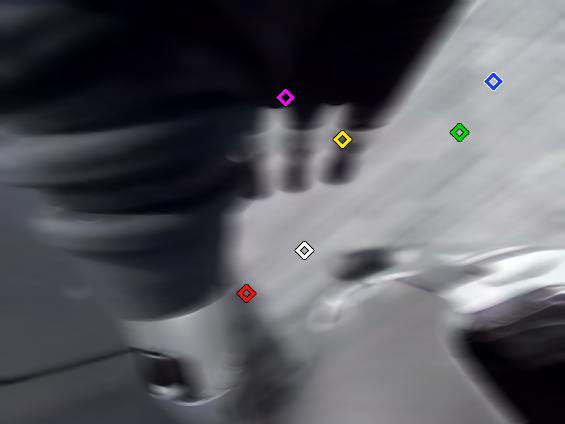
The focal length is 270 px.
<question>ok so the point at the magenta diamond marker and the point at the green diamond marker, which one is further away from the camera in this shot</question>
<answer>point at the green diamond marker</answer>
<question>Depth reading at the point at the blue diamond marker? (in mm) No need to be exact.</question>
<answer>494</answer>
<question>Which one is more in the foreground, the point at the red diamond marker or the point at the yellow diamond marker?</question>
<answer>point at the yellow diamond marker</answer>
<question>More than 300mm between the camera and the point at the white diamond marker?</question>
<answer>yes</answer>
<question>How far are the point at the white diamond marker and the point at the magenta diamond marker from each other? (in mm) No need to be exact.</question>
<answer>508</answer>
